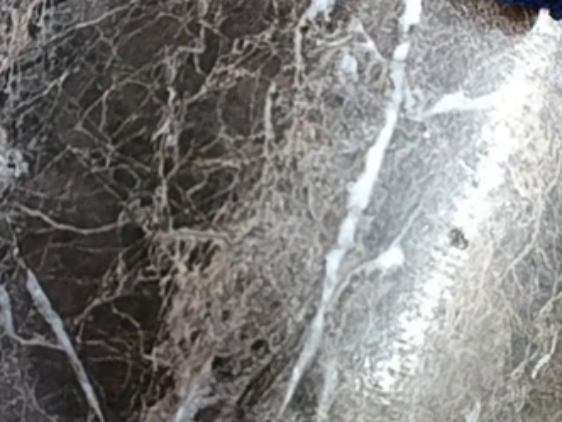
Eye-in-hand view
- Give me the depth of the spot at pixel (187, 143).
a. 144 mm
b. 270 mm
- a. 144 mm
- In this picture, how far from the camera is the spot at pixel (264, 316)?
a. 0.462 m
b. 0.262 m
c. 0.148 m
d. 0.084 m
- c. 0.148 m
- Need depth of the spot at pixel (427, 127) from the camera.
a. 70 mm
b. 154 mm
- b. 154 mm
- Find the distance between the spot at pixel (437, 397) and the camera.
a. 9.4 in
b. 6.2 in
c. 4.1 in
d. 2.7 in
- b. 6.2 in
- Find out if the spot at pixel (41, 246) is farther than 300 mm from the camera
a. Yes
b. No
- b. No
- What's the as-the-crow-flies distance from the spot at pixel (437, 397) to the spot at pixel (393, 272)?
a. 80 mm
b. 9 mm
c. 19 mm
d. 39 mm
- d. 39 mm
